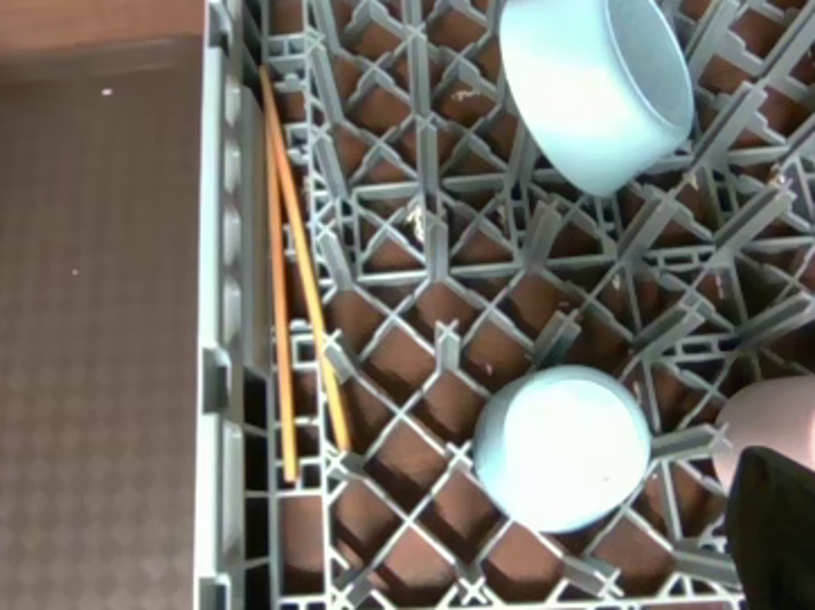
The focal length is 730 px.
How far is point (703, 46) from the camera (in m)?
0.407
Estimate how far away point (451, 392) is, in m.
0.400
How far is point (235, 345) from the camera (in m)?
0.357
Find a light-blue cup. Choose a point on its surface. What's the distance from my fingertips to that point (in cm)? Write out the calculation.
Where the fingertips would meet: at (353, 514), depth: about 9.5 cm
Light-blue cup: at (566, 440), depth: about 28.8 cm
Ahead = object depth - fingertip depth = 28.8 - 9.5 = 19.3 cm
Right of the fingertips: about 8.4 cm
Down from the fingertips: about 4.2 cm
Distance = sqrt(ahead^2 + right^2 + down^2) = sqrt(19.3^2 + 8.4^2 + 4.2^2) = 21.5 cm
